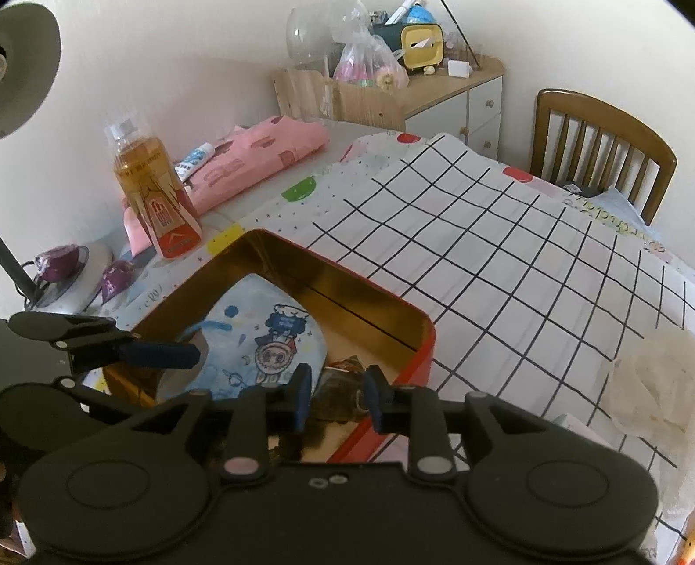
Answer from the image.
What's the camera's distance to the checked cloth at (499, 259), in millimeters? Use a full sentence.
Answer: From the viewpoint of this photo, the checked cloth at (499, 259) is 299 mm away.
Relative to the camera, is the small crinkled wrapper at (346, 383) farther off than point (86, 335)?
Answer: yes
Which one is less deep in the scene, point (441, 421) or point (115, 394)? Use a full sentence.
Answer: Of point (441, 421) and point (115, 394), the camera is closer to point (441, 421).
